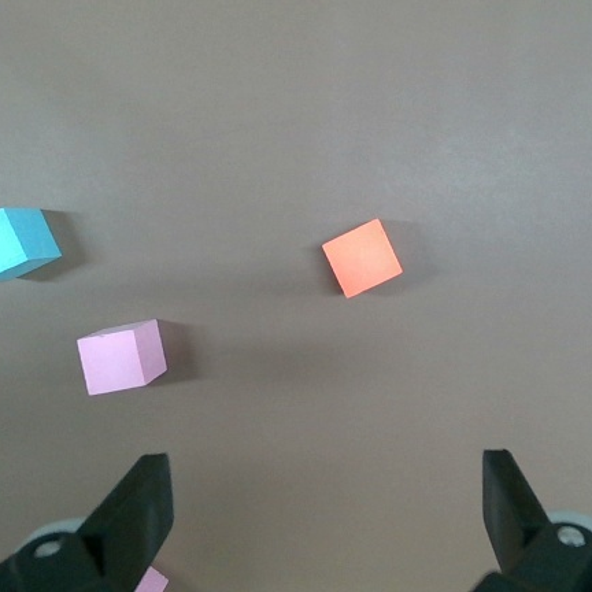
Were the pink block at (121, 358) swapped with the orange block at (362, 256), would the pink block at (121, 358) move toward the left side of the frame?

no

Sweeping your eyes left to right across the picture, which one do you see second, the pink block at (121, 358) or the orange block at (362, 256)?

the orange block

If the image is covered over from the bottom upward, is the orange block at (362, 256) hidden before the pink block at (121, 358)?

no

